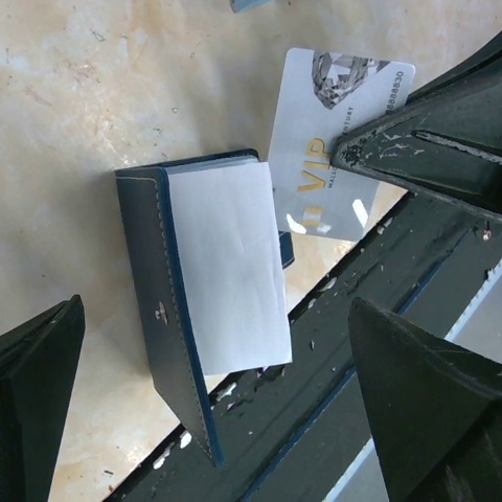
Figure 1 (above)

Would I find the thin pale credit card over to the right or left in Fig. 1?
Right.
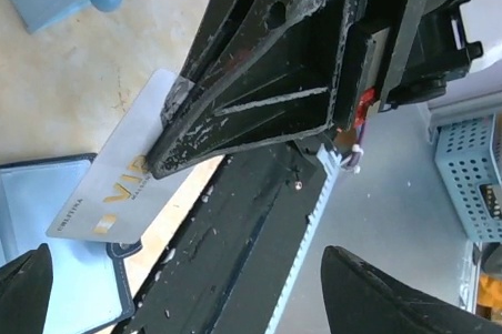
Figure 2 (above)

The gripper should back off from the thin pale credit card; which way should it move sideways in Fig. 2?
Right.
